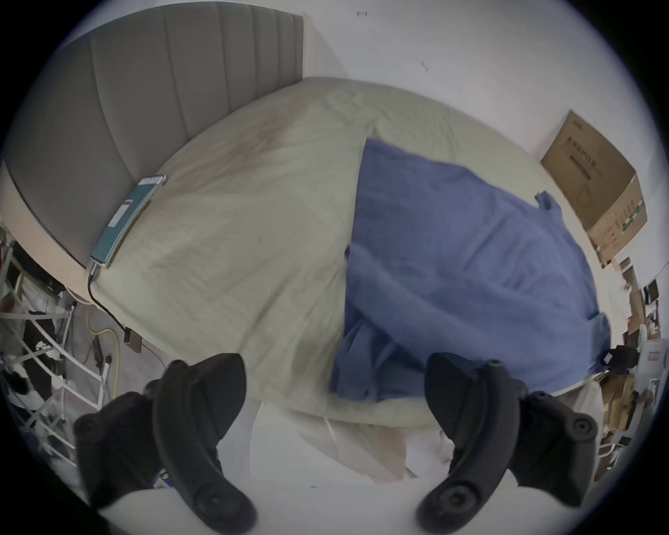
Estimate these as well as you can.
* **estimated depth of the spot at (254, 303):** 0.14m.
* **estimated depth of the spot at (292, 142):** 0.26m.
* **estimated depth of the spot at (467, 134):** 0.43m.
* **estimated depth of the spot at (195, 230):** 0.17m.
